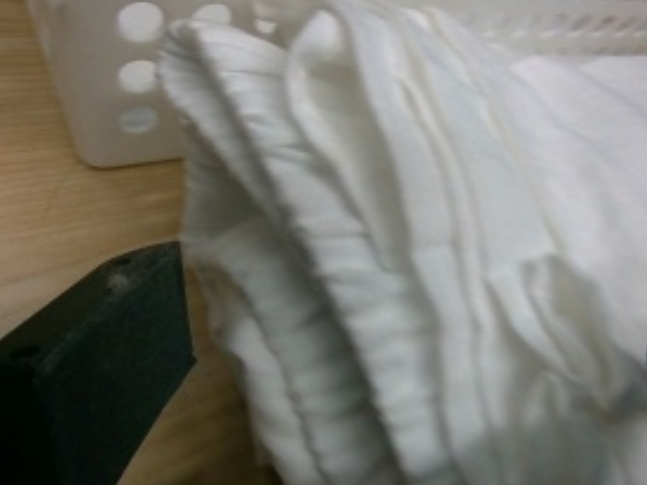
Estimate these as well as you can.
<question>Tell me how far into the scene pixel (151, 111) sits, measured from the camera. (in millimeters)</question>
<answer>Its depth is about 131 mm.</answer>
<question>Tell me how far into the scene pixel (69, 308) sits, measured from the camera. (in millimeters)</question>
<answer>Its depth is about 71 mm.</answer>
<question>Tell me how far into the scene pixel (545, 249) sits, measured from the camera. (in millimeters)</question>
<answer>Its depth is about 90 mm.</answer>
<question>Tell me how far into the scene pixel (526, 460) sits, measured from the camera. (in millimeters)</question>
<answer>Its depth is about 73 mm.</answer>
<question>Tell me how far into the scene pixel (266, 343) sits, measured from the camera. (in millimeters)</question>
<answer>Its depth is about 86 mm.</answer>
